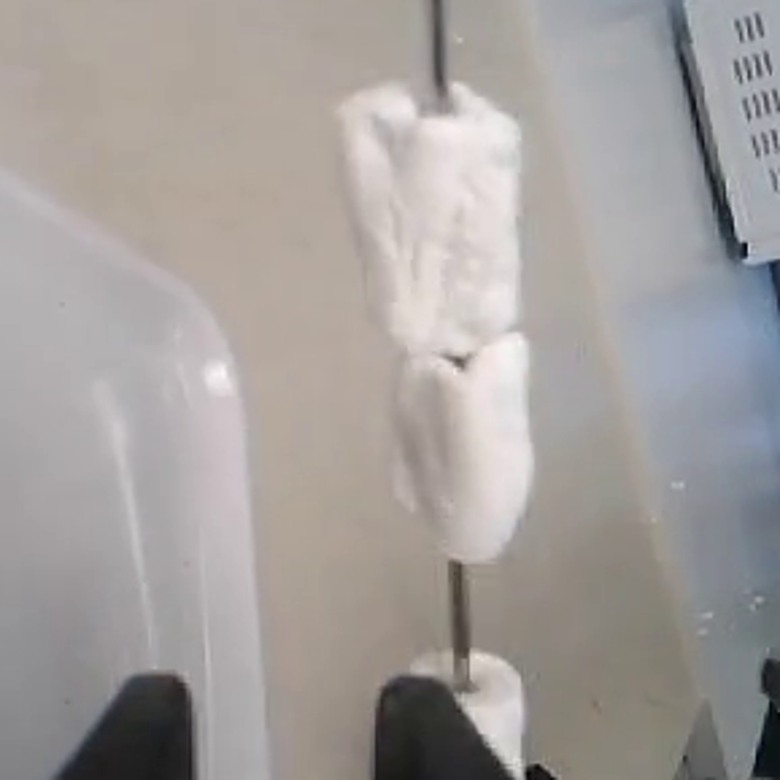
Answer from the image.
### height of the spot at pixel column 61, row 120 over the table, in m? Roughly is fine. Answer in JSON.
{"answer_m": 0.00}

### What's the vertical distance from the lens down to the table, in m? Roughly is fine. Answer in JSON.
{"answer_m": 0.18}

